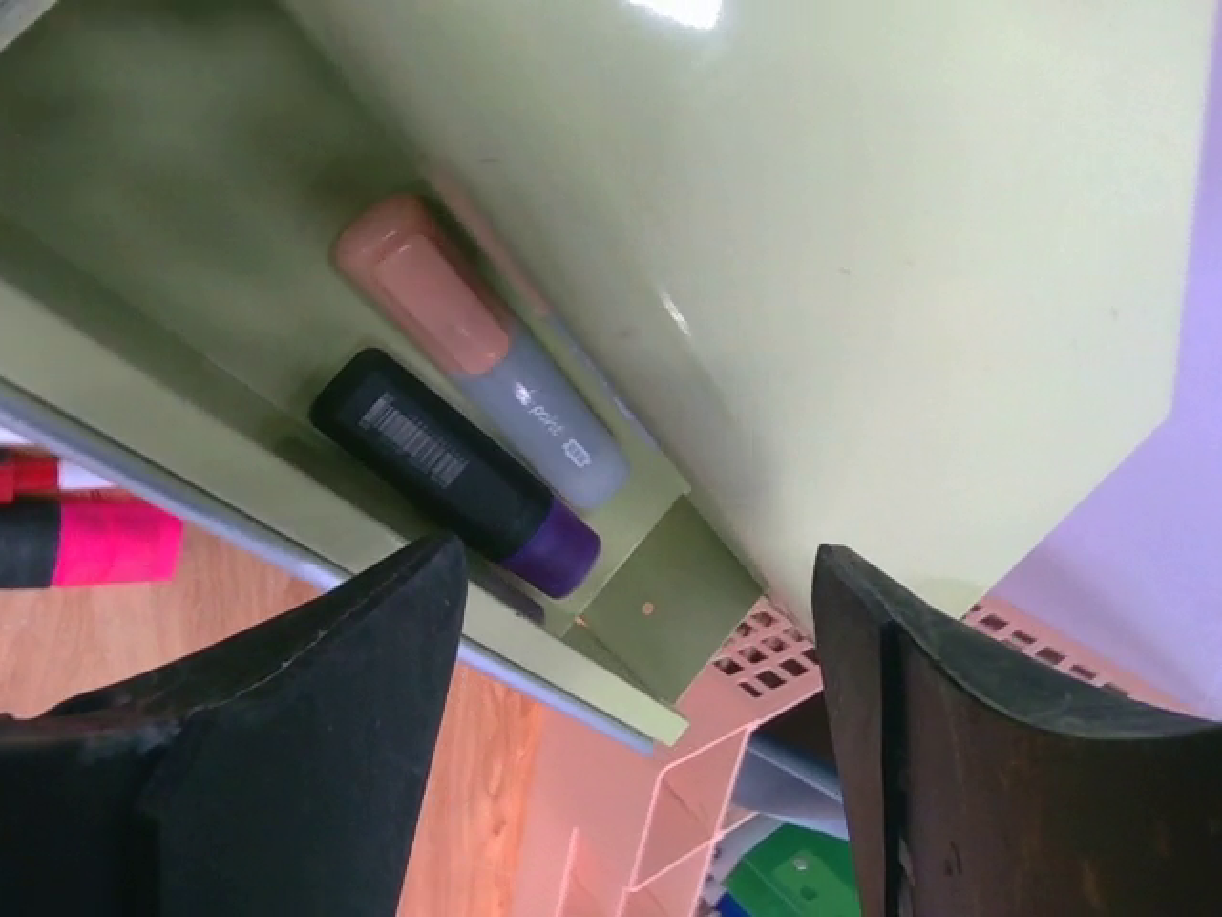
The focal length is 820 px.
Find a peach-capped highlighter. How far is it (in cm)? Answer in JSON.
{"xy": [398, 256], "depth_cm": 18.1}
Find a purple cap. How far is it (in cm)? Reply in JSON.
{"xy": [554, 558], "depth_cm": 25.1}
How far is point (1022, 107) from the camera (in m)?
0.144
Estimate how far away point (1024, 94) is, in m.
0.143
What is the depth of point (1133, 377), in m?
0.236
